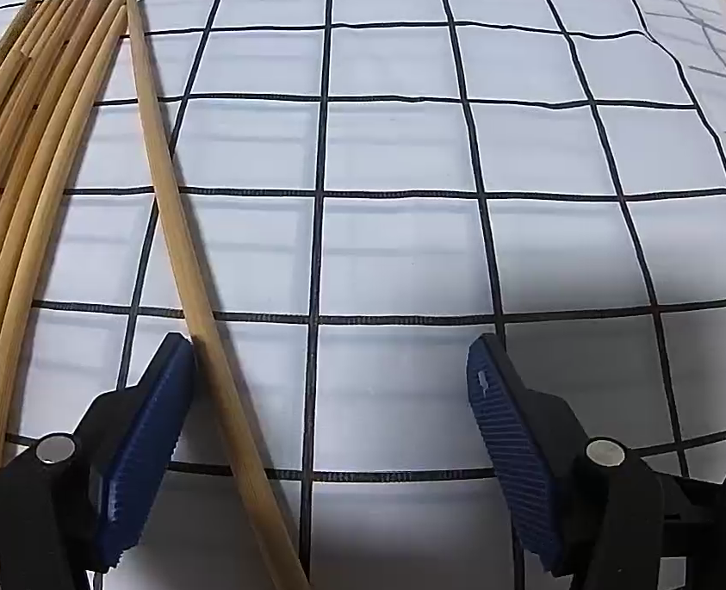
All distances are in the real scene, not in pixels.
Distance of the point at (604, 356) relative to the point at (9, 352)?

15.6 centimetres.

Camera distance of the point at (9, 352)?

11.7 centimetres.

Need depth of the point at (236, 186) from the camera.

14.8 centimetres.

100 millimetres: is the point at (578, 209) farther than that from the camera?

Yes.

